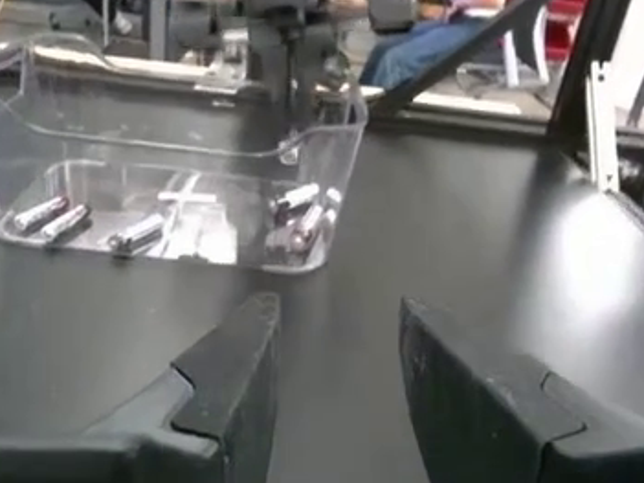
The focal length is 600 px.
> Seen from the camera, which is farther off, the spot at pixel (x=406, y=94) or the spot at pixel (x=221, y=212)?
the spot at pixel (x=406, y=94)
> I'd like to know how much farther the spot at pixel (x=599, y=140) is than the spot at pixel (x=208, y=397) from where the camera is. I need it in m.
0.612m
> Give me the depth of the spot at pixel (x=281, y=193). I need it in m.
0.402m
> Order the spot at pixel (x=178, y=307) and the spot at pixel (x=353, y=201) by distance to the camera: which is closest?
the spot at pixel (x=178, y=307)
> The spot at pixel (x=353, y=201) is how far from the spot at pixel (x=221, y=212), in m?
0.158m
